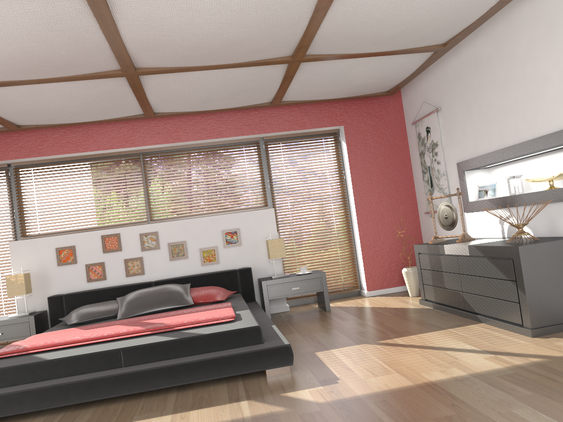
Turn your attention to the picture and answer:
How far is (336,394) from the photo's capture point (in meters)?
2.65

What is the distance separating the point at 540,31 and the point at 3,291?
19.0ft

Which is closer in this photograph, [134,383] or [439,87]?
[134,383]

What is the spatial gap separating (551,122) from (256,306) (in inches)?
123

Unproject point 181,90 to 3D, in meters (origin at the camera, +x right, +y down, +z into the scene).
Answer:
(-0.93, -1.12, 4.54)

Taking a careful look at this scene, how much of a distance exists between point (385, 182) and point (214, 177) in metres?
2.09

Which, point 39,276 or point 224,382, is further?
point 39,276

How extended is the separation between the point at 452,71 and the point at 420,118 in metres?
0.81

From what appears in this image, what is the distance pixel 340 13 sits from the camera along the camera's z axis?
3.37 m

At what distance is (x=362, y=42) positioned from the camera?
3.92m

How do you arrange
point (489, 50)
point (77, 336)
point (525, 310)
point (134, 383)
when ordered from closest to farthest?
point (134, 383) < point (525, 310) < point (77, 336) < point (489, 50)

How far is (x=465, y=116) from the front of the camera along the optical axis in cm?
472

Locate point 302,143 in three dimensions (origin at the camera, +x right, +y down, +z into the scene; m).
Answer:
(0.26, -0.84, 6.07)

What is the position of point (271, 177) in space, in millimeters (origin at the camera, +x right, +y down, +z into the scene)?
(-126, -417, 6019)

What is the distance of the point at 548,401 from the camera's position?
219 cm

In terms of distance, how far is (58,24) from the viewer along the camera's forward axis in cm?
297

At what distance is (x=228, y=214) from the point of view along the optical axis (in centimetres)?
560

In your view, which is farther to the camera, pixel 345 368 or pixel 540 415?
pixel 345 368

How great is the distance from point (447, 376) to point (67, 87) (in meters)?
3.62

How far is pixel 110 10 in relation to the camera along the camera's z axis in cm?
294

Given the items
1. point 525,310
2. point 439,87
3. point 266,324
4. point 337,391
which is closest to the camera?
point 337,391

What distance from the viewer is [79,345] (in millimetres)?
3436

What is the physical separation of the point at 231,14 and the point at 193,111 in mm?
2399
